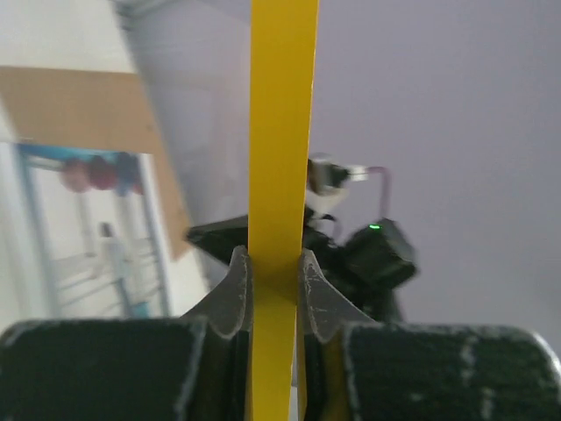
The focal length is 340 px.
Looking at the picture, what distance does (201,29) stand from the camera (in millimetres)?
748

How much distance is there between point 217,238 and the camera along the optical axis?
0.350m

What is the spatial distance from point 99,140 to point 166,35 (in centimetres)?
32.4

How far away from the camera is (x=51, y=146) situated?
0.527m

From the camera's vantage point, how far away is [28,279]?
1.529ft

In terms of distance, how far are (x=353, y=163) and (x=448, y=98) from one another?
0.219 meters

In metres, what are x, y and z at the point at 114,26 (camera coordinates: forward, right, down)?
(0.695, -0.347, -0.382)

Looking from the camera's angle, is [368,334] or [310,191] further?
[310,191]

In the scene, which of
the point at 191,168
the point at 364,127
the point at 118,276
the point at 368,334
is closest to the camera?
the point at 368,334

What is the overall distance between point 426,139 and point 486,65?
0.165 metres

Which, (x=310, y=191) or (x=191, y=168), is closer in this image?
(x=310, y=191)

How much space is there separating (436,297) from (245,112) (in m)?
0.605

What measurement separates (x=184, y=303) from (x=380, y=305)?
51.0 cm

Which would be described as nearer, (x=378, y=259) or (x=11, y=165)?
(x=378, y=259)

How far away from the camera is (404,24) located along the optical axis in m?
0.643

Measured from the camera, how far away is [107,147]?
0.628 m

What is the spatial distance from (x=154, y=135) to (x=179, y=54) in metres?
0.196

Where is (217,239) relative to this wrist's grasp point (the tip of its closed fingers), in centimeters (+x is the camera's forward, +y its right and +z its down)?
(20.1, -6.5, 1.0)

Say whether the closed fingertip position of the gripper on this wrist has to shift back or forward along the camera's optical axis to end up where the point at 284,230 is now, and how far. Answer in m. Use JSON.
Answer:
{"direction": "back", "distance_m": 0.030}

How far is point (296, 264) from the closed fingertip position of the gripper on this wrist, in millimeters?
27

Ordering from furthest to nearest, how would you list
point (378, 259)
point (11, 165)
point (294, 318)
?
point (11, 165) → point (378, 259) → point (294, 318)

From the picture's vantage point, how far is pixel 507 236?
69.9cm

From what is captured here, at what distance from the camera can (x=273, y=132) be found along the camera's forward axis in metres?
0.108

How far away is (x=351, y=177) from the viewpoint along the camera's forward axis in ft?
1.184

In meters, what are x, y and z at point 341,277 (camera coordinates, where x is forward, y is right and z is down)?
(0.389, 0.066, 0.073)

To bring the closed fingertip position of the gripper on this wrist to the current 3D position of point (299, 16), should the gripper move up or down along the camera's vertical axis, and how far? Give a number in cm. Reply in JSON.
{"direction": "up", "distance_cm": 7.4}

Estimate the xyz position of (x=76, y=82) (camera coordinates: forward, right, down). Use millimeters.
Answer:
(588, -359, -226)
